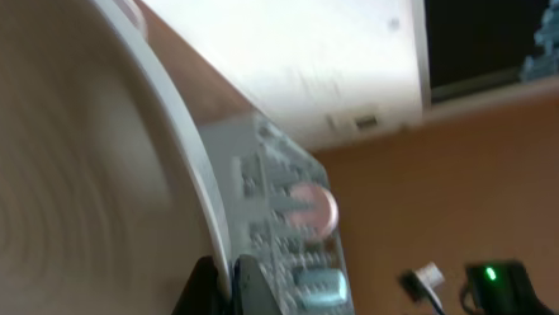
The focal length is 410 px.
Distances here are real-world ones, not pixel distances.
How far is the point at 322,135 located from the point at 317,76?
31.2 cm

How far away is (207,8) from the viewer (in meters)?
0.58

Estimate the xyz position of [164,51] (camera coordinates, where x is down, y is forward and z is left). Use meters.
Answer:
(-0.154, 0.576, 0.168)

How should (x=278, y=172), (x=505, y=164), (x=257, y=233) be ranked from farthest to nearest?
1. (x=505, y=164)
2. (x=278, y=172)
3. (x=257, y=233)

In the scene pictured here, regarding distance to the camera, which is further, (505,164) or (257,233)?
(505,164)

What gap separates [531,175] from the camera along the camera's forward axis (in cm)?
105.2

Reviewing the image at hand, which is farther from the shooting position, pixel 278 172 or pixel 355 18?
pixel 278 172

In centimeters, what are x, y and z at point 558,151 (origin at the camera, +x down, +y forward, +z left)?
(-1.6, 104.3, -65.1)

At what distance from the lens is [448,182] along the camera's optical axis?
1107mm

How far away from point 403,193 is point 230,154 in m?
0.67

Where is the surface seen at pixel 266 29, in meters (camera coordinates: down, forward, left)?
(-0.203, 0.646, 0.021)

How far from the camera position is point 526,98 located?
1.03 m

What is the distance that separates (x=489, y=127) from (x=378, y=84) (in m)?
0.40

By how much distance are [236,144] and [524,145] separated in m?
0.80

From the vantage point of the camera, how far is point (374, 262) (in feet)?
3.75

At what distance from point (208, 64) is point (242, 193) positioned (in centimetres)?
25.6

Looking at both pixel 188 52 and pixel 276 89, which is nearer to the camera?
pixel 188 52

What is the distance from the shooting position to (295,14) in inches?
24.47

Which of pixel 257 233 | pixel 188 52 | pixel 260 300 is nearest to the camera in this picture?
pixel 260 300

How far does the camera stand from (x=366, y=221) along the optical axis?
3.809ft

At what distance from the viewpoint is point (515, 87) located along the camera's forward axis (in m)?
0.97

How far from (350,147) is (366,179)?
3.93 inches

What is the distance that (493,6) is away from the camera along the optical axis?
678mm
